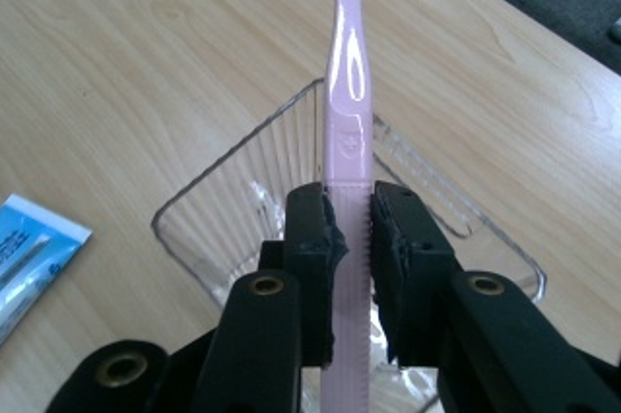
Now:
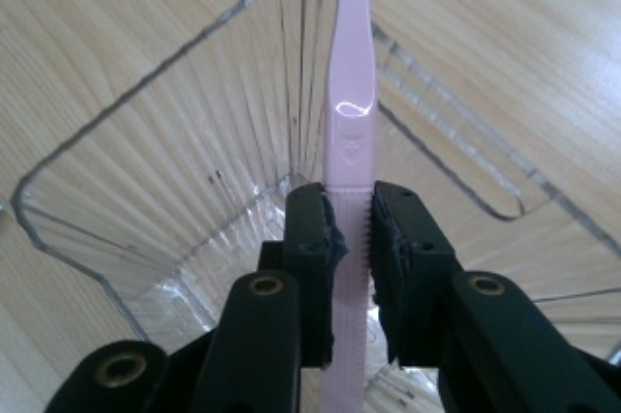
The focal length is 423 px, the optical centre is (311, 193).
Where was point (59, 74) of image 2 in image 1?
[130, 128]
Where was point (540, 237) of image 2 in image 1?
[482, 248]
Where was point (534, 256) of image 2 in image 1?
[481, 262]
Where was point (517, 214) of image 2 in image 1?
[468, 233]
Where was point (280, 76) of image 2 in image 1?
[311, 140]
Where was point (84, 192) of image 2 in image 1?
[187, 220]
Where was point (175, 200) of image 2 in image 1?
[234, 226]
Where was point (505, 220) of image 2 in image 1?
[461, 237]
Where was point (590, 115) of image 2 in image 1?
[551, 158]
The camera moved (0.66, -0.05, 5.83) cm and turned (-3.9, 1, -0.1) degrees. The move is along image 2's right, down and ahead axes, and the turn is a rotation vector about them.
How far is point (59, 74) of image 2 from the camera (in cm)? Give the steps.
In image 1: (130, 128)
Lens distortion: small
Corrected for the turn = (130, 128) rotated by (3.9, -1, 0.1) degrees = (119, 97)
Disparity in x = 119 − 59 = 60 px
Pixels from centre = 119 − 311 = -192 px
Depth = (focal length × move right − pixels from centre × move ahead) / disparity = (423 × 0.66 − (-192) × 5.83) / 60 = (279.18 − (-1119.36)) / 60 = 1398.54 / 60 = 23.3 cm
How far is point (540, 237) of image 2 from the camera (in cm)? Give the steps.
In image 1: (482, 248)
Lens distortion: small
Corrected for the turn = (482, 248) rotated by (3.9, -1, 0.1) degrees = (472, 219)
Disparity in x = 472 − 540 = -68 px
Pixels from centre = 472 − 311 = 161 px
Depth = (focal length × move right − pixels from centre × move ahead) / disparity = (423 × 0.66 − 161 × 5.83) / (-68) = (279.18 − 938.63) / (-68) = -659.45 / (-68) = 9.7 cm
